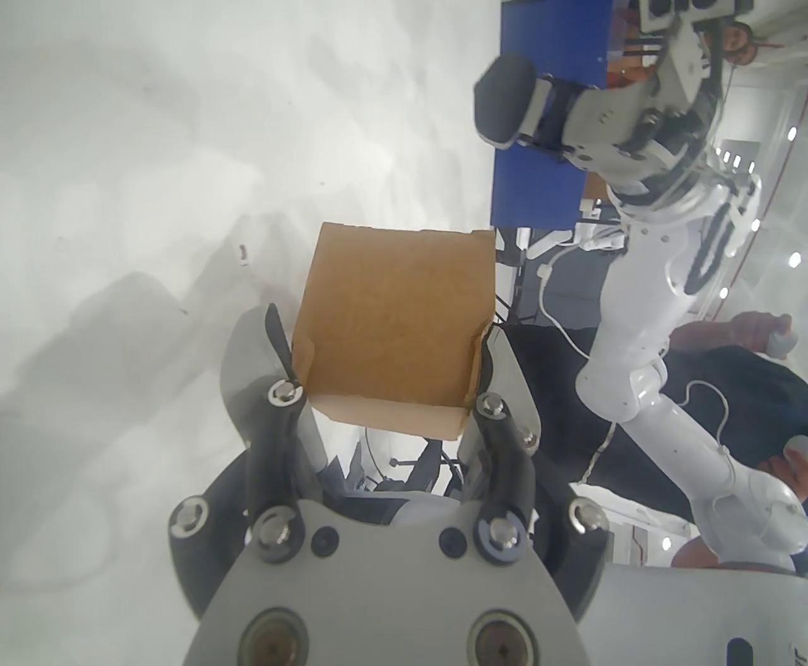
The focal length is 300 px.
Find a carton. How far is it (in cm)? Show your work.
Pixel: (394, 321)
Edges: (300, 306), (479, 338)
Apparent span = √((479 - 300)² + (338 - 306)²) = 182 px
True span ≈ 7.4 cm
Depth = focal length · true span / apparent span = 300 · 7.4 / 182 = 12.2 cm
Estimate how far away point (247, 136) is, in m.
0.153
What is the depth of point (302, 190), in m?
0.191
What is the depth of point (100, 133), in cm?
10.3
